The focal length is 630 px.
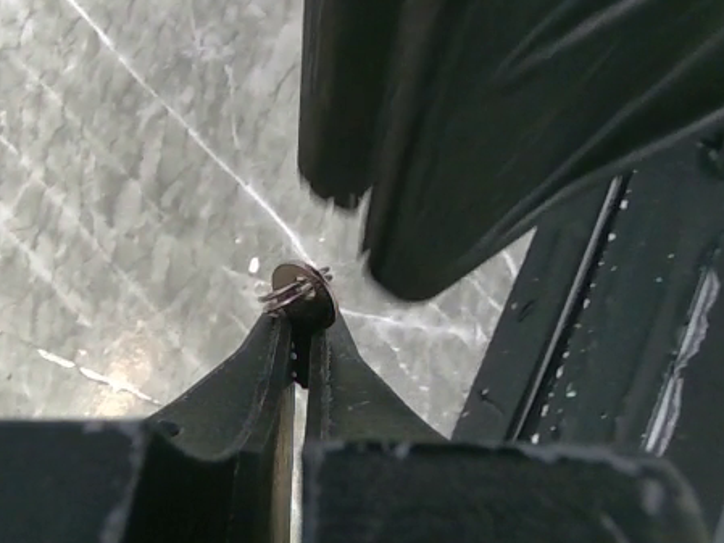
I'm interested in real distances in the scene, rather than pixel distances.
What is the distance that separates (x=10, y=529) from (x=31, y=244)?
1.058 feet

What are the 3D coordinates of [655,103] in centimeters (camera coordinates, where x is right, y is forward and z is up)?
(3.8, 8.2, 2.2)

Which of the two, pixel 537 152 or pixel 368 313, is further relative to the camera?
pixel 368 313

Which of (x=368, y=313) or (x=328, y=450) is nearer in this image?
(x=328, y=450)

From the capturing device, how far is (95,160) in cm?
32.2

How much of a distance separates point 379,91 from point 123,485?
84 millimetres

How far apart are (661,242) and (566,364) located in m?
0.091

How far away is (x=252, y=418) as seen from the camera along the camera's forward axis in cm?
8.2

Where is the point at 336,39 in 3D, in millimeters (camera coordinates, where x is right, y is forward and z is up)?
(-4, 96, 36)

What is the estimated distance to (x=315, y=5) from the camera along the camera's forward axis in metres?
0.098

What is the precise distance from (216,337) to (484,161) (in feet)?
0.879

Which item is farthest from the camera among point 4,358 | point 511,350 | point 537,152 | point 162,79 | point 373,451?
point 511,350

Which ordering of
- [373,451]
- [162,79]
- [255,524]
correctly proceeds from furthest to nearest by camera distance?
[162,79]
[255,524]
[373,451]

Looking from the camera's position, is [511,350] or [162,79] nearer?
[162,79]

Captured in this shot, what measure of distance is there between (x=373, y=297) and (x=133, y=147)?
150 millimetres

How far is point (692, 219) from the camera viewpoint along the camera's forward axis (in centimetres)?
37.1

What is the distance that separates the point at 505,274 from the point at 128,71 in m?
0.233

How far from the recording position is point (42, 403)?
0.311m

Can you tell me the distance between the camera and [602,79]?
78mm

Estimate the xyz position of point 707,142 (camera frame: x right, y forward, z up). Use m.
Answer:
(0.202, 0.373, 0.076)

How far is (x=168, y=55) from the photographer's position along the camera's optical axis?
0.331m

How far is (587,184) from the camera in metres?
0.088

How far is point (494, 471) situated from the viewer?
0.110 feet
